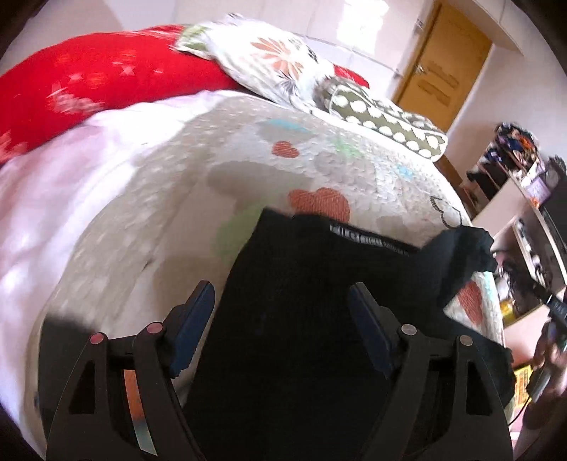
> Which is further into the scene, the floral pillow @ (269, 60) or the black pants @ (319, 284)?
the floral pillow
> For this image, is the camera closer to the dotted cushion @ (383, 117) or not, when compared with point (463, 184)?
yes
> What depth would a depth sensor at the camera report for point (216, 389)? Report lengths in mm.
131 mm
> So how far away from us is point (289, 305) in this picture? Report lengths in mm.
181 mm
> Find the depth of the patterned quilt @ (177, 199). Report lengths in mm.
245 mm
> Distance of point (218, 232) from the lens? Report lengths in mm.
231 mm
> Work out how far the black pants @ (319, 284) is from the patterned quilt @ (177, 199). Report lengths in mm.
190 mm
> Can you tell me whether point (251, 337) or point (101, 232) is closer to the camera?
point (251, 337)
